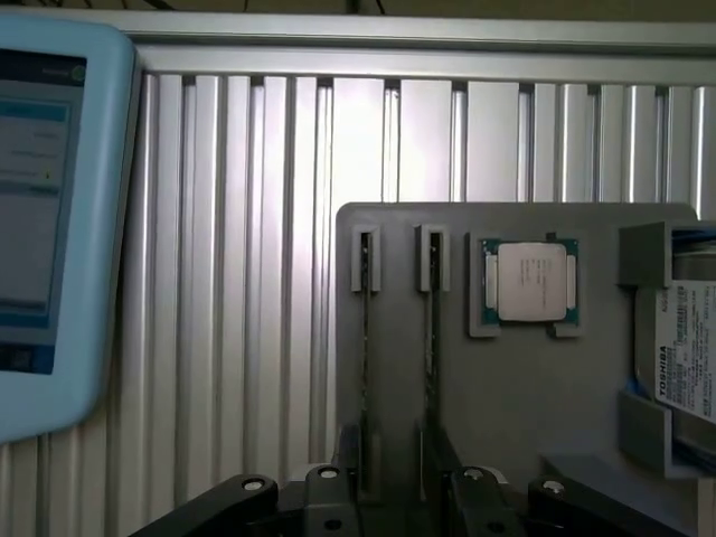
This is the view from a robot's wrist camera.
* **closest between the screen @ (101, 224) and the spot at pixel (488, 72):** the screen @ (101, 224)
